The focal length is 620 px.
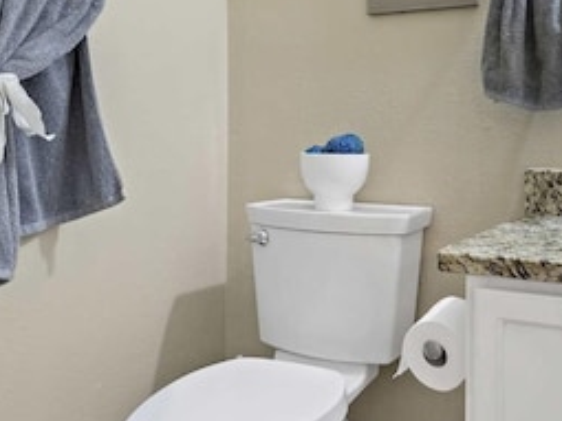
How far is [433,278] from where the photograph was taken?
154 centimetres

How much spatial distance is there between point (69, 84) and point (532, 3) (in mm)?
1008

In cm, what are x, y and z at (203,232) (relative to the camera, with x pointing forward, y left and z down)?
(183, 20, 5)

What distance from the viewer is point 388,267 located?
141 cm

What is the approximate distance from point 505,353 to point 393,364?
76 centimetres

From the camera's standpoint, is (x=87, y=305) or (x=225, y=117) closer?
(x=87, y=305)

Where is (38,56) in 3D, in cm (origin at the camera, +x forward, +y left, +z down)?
(126, 45, -30)

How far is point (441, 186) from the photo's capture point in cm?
150

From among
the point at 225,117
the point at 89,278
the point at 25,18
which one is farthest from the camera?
the point at 225,117

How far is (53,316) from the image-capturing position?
1481 millimetres

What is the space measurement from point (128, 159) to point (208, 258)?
40 centimetres

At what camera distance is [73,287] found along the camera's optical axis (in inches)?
59.6

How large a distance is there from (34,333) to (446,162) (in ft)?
3.24

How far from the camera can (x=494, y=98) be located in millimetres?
1308

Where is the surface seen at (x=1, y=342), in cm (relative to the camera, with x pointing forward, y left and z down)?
(139, 54, 26)

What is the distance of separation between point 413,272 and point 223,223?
0.64 meters

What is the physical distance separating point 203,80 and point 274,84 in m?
0.19

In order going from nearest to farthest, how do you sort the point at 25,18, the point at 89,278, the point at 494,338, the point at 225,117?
the point at 494,338 → the point at 25,18 → the point at 89,278 → the point at 225,117

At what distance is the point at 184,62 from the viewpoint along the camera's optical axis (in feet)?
5.61

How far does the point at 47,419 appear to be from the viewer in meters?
1.49

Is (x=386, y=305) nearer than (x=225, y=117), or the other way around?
(x=386, y=305)

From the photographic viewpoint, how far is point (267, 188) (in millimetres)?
1802
